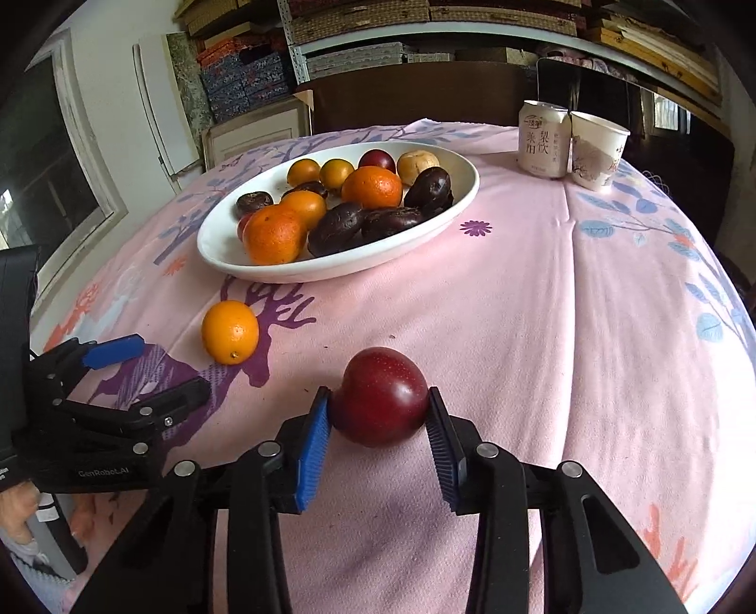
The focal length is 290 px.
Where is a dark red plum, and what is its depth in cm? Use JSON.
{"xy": [380, 394], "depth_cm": 9.9}
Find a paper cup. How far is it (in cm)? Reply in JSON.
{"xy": [598, 149], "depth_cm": 20.0}
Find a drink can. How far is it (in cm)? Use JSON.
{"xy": [543, 138], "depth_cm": 23.4}
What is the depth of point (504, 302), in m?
0.160
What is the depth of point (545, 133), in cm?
22.9
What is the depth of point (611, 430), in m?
0.098
